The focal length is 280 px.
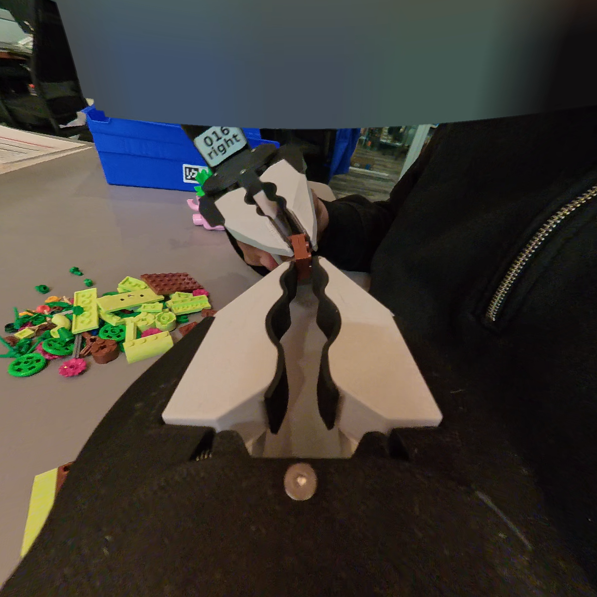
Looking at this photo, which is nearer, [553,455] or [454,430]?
[454,430]

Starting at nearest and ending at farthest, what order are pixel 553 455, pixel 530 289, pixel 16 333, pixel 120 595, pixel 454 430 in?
1. pixel 120 595
2. pixel 454 430
3. pixel 553 455
4. pixel 530 289
5. pixel 16 333

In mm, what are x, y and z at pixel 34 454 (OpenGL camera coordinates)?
(-145, -84, -164)

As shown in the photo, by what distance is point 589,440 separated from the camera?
0.116 m

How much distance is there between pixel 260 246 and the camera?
16.5cm

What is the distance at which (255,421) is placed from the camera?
0.230ft

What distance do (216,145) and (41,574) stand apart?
0.269 metres

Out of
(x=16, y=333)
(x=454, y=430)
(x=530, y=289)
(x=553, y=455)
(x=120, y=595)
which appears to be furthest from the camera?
(x=16, y=333)

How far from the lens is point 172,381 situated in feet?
0.244

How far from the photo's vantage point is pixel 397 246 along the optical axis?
0.915ft

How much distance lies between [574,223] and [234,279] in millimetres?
280

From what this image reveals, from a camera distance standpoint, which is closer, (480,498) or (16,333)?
(480,498)

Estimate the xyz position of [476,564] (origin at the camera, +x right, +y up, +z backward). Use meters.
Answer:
(0.026, -0.038, -0.042)

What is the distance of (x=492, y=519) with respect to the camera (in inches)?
1.83

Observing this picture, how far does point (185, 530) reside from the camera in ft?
0.152

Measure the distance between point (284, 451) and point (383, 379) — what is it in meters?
0.141

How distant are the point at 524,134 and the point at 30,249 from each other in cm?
44.5

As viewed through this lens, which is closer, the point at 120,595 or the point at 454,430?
the point at 120,595

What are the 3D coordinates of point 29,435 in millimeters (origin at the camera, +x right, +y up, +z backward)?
(-154, -77, -170)

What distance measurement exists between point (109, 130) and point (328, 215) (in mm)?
349

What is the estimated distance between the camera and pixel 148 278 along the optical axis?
0.270 meters

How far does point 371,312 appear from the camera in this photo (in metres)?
0.096

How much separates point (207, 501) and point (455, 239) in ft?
0.745
